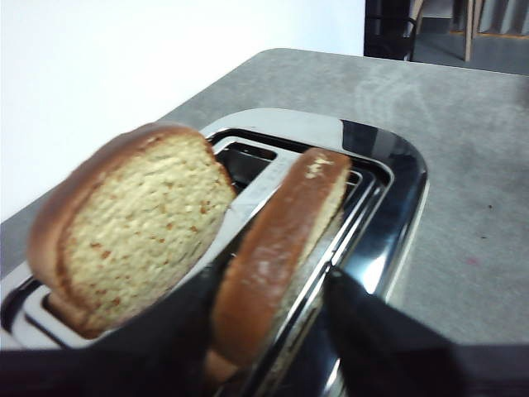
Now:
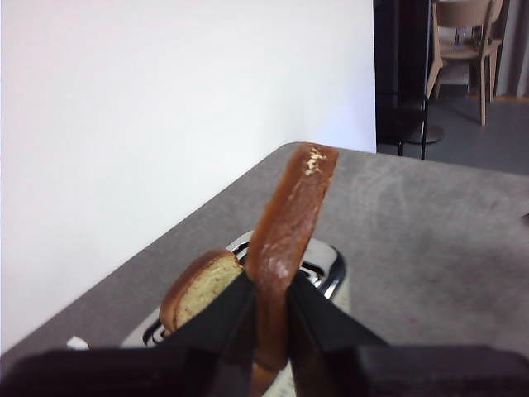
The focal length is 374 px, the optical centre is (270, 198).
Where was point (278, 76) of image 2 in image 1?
out of view
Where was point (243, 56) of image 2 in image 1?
out of view
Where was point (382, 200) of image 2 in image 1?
[398, 110]
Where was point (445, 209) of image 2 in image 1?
[484, 118]
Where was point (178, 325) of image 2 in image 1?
[72, 281]
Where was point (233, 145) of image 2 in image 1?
[196, 41]
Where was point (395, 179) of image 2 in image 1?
[411, 86]
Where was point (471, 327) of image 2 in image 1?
out of view
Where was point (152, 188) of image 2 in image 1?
[78, 88]
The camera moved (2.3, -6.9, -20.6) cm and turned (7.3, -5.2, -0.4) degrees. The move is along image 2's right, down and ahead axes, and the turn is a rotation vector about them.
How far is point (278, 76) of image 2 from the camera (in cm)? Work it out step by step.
In image 1: out of view, so can't triangulate
Depth by eye ~ 104.5 cm
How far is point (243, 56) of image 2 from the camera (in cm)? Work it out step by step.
In image 1: out of view, so can't triangulate
Depth by eye ~ 91.4 cm
